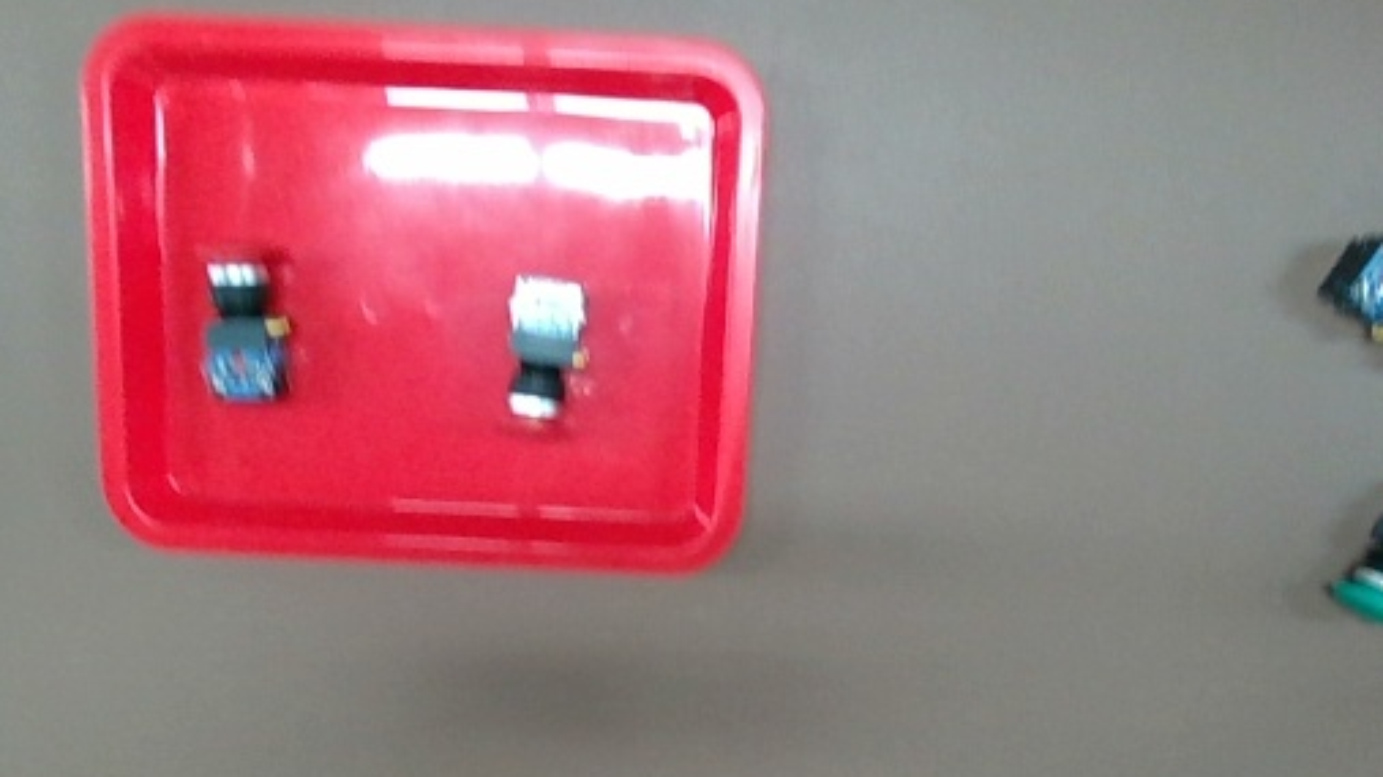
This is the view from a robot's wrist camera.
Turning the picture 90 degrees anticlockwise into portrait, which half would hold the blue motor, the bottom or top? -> Bottom
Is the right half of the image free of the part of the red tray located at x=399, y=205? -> Yes
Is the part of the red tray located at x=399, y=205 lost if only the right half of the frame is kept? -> Yes
